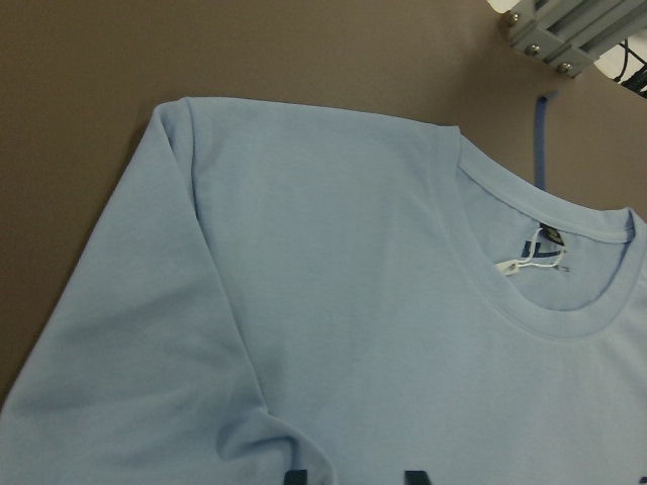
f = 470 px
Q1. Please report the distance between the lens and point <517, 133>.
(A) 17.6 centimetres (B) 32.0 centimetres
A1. (B)

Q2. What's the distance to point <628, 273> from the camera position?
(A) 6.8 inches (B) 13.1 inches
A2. (B)

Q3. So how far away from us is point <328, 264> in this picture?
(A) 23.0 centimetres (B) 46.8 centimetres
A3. (A)

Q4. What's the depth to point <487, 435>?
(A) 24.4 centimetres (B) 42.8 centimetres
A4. (A)

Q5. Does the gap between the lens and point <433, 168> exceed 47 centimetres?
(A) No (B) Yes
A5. (A)

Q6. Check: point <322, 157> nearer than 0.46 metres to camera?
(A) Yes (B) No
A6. (A)

